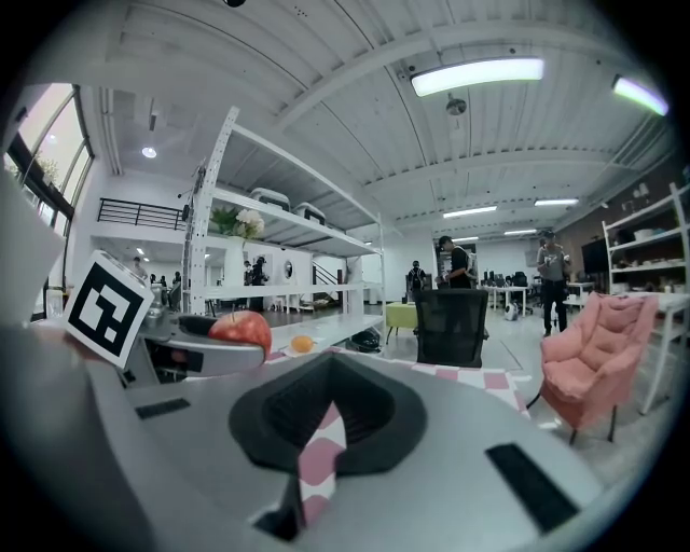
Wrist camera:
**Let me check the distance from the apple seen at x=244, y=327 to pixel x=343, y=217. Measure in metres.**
1.908 metres

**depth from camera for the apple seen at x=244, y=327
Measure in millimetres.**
168 millimetres

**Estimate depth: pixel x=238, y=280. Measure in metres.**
0.689 metres

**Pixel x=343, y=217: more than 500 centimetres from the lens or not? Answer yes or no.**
No

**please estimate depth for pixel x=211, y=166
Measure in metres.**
0.516 metres

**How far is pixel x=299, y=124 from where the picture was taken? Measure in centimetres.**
146.3 centimetres

